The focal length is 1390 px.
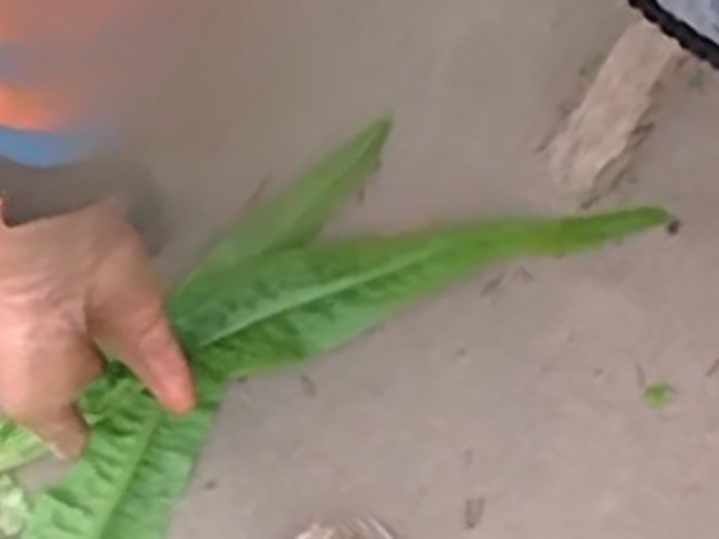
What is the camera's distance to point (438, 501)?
662mm

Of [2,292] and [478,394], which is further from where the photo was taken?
[478,394]

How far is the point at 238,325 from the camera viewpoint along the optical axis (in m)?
0.695

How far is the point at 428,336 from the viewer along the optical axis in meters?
0.715

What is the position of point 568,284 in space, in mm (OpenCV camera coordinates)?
(110, 8, 724)

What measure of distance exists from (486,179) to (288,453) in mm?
188

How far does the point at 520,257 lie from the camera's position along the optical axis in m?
0.724

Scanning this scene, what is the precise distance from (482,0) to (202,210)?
8.37 inches

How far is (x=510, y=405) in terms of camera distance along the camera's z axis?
692mm

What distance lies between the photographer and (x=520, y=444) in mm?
680

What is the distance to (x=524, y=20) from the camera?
2.648 ft

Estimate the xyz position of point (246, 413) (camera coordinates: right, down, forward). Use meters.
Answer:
(-0.055, 0.071, 0.692)

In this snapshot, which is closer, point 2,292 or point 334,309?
point 2,292

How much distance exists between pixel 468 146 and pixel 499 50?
0.068 meters

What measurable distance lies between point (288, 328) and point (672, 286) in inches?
7.95

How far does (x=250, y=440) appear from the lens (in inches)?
27.02

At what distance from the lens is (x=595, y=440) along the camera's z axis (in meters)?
0.679

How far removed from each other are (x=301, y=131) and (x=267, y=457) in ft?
0.610

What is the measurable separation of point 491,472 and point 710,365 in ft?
0.419

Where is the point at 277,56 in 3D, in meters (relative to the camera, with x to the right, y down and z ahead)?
(-0.044, -0.117, 0.782)
